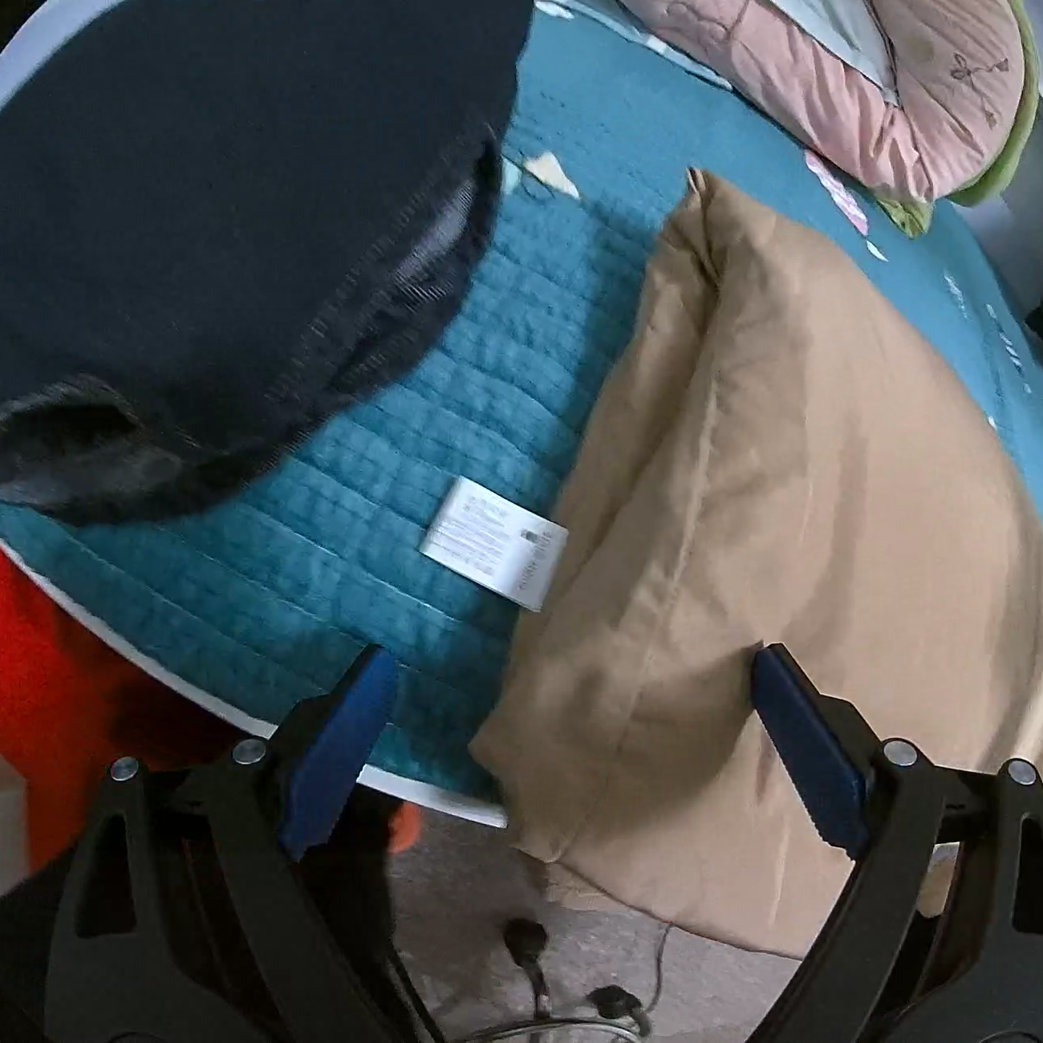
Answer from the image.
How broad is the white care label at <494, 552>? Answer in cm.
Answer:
2.5 cm
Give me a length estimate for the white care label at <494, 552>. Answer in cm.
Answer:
3.7 cm
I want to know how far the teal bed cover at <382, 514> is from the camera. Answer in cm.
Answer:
12.9 cm
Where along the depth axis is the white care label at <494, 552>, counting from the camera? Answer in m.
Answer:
0.136 m
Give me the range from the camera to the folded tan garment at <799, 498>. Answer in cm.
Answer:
12.3 cm
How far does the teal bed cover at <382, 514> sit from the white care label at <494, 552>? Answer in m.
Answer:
0.033 m
